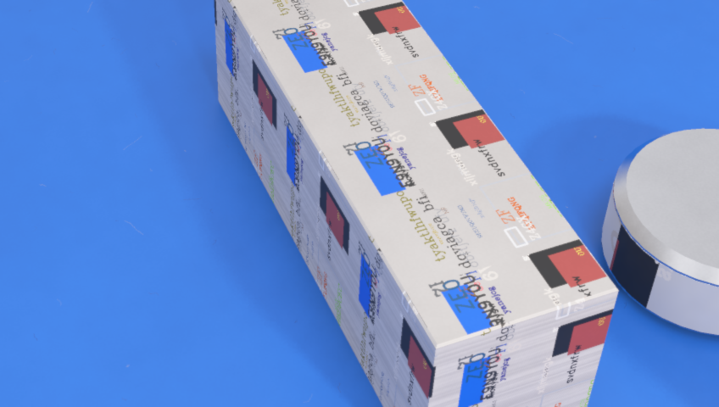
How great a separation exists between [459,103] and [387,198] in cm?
5.7

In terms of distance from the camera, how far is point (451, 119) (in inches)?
18.30

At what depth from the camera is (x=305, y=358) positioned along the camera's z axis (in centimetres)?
47.3

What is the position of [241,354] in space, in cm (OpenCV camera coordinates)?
(-4.3, 5.5, 47.3)

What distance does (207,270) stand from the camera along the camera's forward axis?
0.501 metres

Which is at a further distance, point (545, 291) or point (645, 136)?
point (645, 136)

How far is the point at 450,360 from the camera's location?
0.400m

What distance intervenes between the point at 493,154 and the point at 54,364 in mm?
172

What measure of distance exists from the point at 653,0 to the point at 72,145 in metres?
0.288

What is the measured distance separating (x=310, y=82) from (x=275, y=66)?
0.016m

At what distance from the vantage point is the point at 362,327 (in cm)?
45.7

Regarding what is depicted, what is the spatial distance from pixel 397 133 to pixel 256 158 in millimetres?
94

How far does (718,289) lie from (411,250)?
0.121 metres

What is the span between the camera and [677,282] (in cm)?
47.2

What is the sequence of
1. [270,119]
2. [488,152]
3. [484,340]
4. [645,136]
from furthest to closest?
[645,136]
[270,119]
[488,152]
[484,340]

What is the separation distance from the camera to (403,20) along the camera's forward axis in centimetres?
50.5

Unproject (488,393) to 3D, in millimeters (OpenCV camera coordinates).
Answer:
(42, 61, 421)

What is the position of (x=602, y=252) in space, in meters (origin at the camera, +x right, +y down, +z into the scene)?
(0.096, 0.019, 0.516)

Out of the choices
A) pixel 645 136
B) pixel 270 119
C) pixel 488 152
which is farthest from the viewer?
pixel 645 136

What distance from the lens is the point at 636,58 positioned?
0.605m

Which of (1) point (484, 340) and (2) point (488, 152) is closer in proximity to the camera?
(1) point (484, 340)

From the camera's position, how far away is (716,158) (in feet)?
1.658
